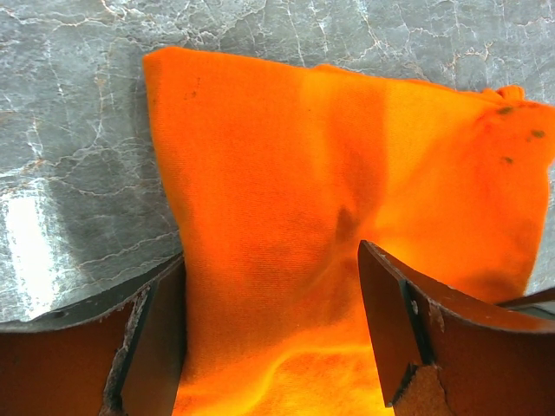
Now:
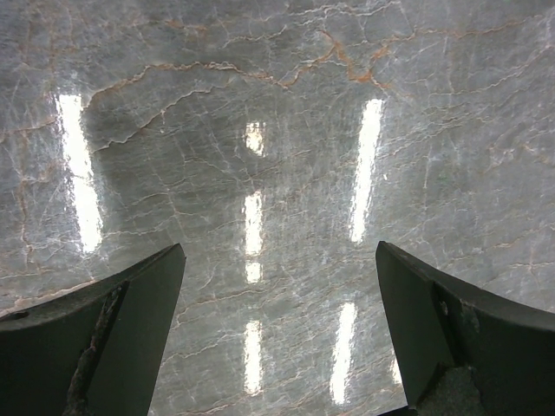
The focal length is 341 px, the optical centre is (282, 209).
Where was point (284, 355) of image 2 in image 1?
out of view
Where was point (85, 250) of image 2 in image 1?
out of view
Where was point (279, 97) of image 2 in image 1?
hidden
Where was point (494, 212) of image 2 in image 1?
hidden
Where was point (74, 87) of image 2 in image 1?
out of view
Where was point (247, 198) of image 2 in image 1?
out of view
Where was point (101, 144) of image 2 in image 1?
out of view
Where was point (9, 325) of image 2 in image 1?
on the gripper
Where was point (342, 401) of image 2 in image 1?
out of view
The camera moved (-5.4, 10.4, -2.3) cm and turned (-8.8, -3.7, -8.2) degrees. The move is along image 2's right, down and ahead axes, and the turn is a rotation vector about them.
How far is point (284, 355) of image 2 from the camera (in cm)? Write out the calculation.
Same point in image 1: out of view, so can't triangulate
Depth by eye ~ 25.2 cm
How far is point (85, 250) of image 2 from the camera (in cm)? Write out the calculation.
Same point in image 1: out of view, so can't triangulate
Depth by eye ~ 17.8 cm
